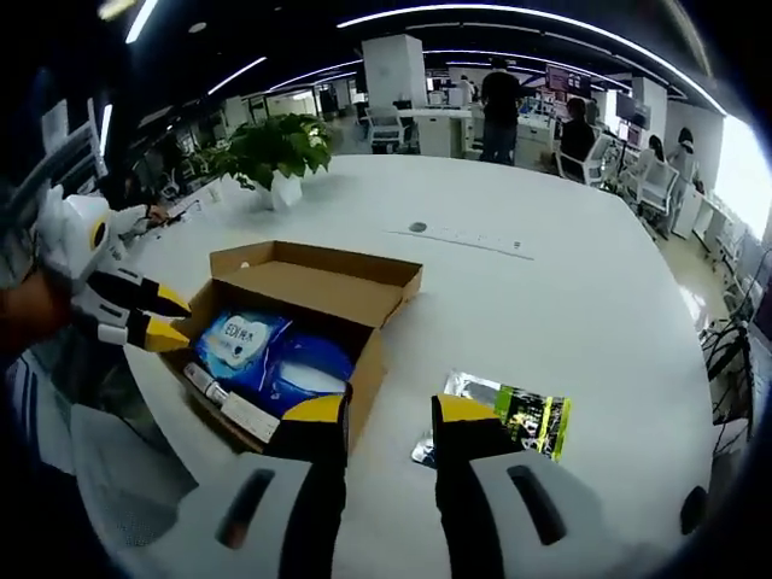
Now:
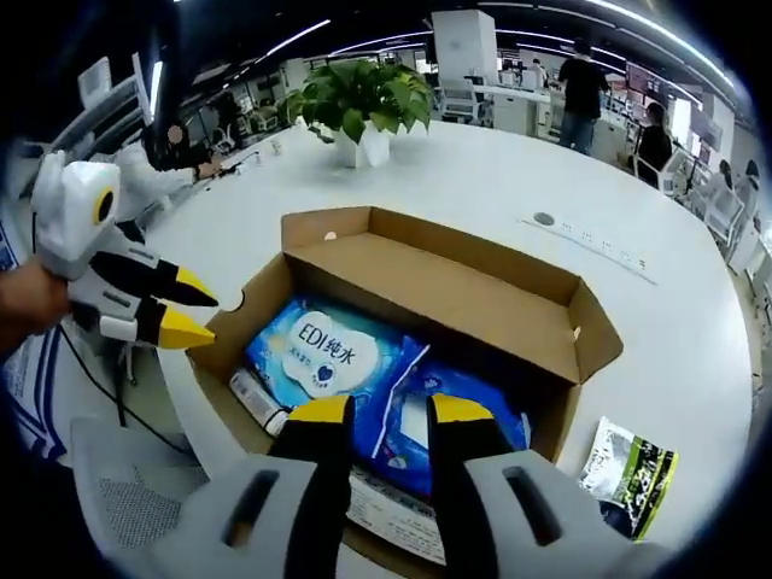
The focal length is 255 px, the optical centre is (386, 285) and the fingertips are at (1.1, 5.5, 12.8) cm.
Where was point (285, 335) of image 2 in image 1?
[217, 334]
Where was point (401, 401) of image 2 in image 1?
[280, 359]
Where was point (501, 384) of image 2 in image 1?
[338, 340]
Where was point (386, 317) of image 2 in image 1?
[271, 309]
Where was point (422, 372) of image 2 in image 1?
[292, 340]
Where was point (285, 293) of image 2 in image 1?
[216, 306]
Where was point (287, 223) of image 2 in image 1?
[214, 258]
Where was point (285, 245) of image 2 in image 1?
[213, 273]
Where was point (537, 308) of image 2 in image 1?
[381, 292]
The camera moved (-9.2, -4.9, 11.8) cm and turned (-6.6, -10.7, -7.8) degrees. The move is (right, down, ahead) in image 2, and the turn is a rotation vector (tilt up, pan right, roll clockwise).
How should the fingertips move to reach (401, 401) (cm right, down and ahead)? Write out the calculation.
Match in image 1: (280, 359)
Lens distortion: small
Corrected for the turn = (280, 359) rotated by (6.6, 10.7, 7.8) degrees = (328, 314)
Disparity in y = 314 − 401 = -87 px
Pixels from centre = 314 − 285 = 29 px
Depth = (focal length × move down − pixels from centre × move ahead) ÷ disparity = (255 × (-4.9) − 29 × 11.8) ÷ (-87) = (-1249.5 − 342.2) ÷ (-87) = -1591.7 ÷ (-87) = 18.3 cm
Right of the camera ≈ 1.1 cm
Down from the camera ≈ 9.0 cm
Offset = (right, down, depth) − fingertips = (1.1, 9.0, 18.3) − (1.1, 5.5, 12.8) = (0.0, 3.5, 5.5) cm
Between the fingers? no
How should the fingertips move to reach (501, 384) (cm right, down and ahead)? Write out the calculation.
Match in image 1: (338, 340)
Lens distortion: too large to triangulate
Estimated depth ≈ 16.7 cm
Right of the camera ≈ 8.6 cm
Down from the camera ≈ 7.4 cm
Offset = (right, down, depth) − fingertips = (8.6, 7.4, 16.7) − (1.1, 5.5, 12.8) = (7.5, 1.9, 3.9) cm
Between the fingers? no
